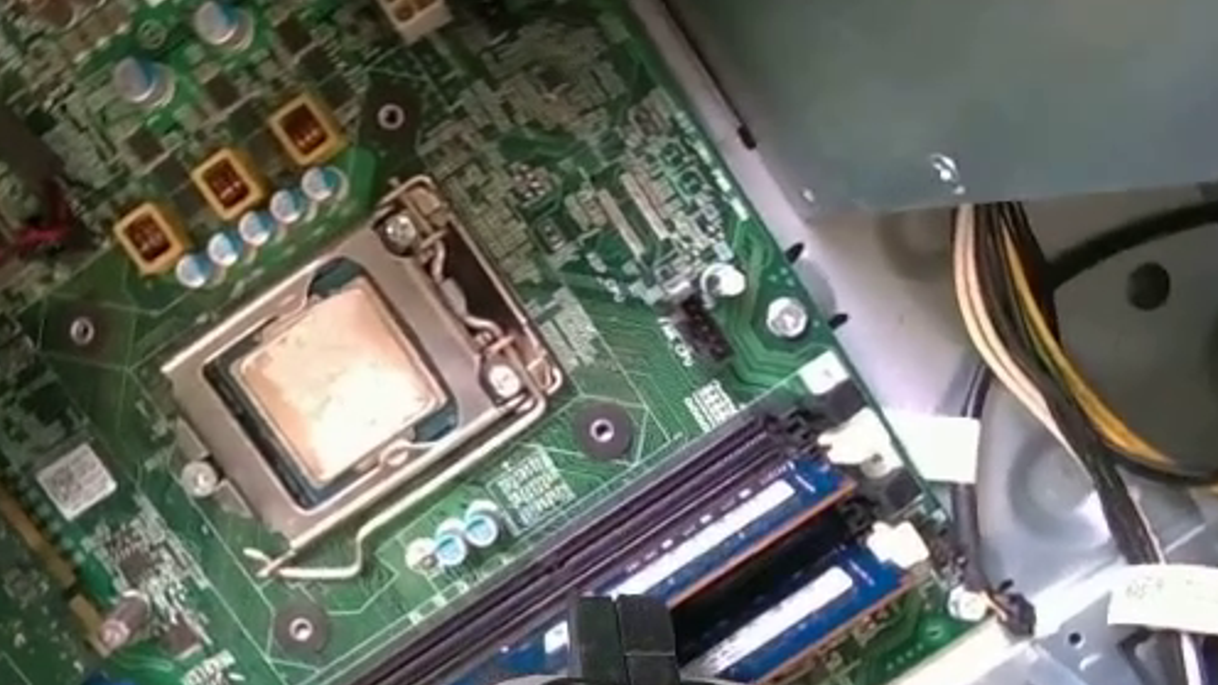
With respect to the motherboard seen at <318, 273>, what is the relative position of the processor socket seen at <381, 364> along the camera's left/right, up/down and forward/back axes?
Right: 0.012 m, then down: 0.018 m, then forward: 0.002 m
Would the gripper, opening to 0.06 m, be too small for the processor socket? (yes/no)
No
